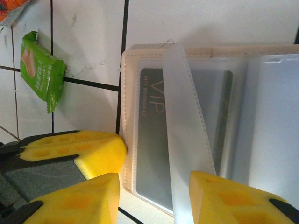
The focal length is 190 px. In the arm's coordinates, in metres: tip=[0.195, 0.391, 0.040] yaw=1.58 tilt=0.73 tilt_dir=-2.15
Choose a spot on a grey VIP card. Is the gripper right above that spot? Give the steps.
Grey VIP card: pixel (151, 154)
Going straight down, the gripper lands at: (166, 174)
Offset right in the image: about -0.016 m
Offset up in the image: about 0.006 m
Image right, in the arm's axes = (cos(yaw), sin(yaw)) = (cos(1.58), sin(1.58)) = (-0.009, 1.000)
Image up, in the arm's axes = (-sin(yaw), cos(yaw)) = (-1.000, -0.009)
Move = offset right * image right + offset up * image up = -0.016 * (-0.009, 1.000) + 0.006 * (-1.000, -0.009) = (-0.006, -0.016) m
Target = tip + move = (0.195, 0.391) + (-0.006, -0.016) = (0.189, 0.375) m
Length of the move = sqrt((-0.006)^2 + (-0.016)^2) = 0.017 m
Lined up (within 0.02 m)? 0.017 < 0.02, so yes
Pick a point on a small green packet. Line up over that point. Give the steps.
Small green packet: pixel (42, 70)
Going straight down, the gripper lands at: (166, 174)
Offset right in the image: about -0.132 m
Offset up in the image: about 0.071 m
Image right, in the arm's axes = (cos(yaw), sin(yaw)) = (cos(1.58), sin(1.58)) = (-0.009, 1.000)
Image up, in the arm's axes = (-sin(yaw), cos(yaw)) = (-1.000, -0.009)
Move = offset right * image right + offset up * image up = -0.132 * (-0.009, 1.000) + 0.071 * (-1.000, -0.009) = (-0.070, -0.133) m
Target = tip + move = (0.195, 0.391) + (-0.070, -0.133) = (0.125, 0.258) m
Length of the move = sqrt((-0.070)^2 + (-0.133)^2) = 0.150 m
Lined up to begin with (within 0.02 m)? 0.150 >= 0.02, so no
